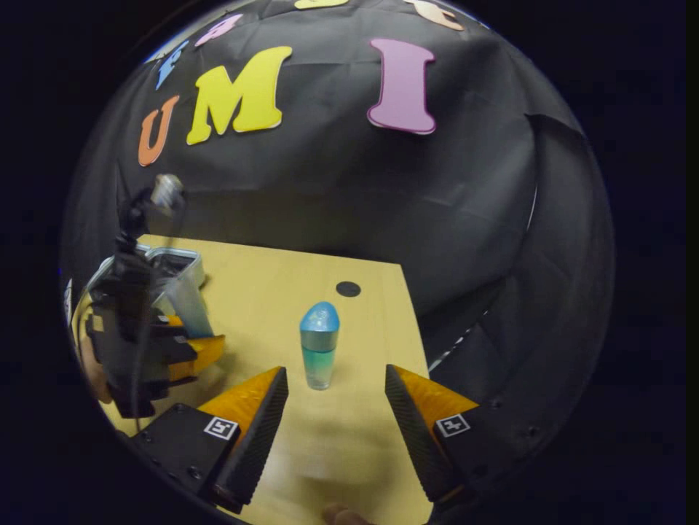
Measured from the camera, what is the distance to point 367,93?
0.357 meters

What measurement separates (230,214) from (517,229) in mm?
803

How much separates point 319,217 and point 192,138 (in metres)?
0.490

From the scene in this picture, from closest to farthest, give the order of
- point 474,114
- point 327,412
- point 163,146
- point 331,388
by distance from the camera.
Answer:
point 327,412, point 331,388, point 474,114, point 163,146

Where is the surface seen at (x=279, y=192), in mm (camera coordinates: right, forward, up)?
(-167, 510, 192)

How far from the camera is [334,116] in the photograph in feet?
1.295

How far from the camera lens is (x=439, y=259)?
0.574m

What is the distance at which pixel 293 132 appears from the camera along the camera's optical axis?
0.426m

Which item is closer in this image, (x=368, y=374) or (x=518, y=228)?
(x=368, y=374)

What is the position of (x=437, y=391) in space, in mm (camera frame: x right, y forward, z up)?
(49, 100, -79)

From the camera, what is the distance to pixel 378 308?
1.366ft

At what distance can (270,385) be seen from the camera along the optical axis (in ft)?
0.364

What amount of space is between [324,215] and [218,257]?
30.1 cm

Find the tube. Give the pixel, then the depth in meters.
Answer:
(187, 302), 0.191 meters

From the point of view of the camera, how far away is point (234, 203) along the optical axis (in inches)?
21.32

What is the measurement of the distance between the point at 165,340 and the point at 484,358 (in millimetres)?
837

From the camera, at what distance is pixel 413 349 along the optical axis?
0.334m

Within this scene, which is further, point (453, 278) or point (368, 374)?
point (453, 278)
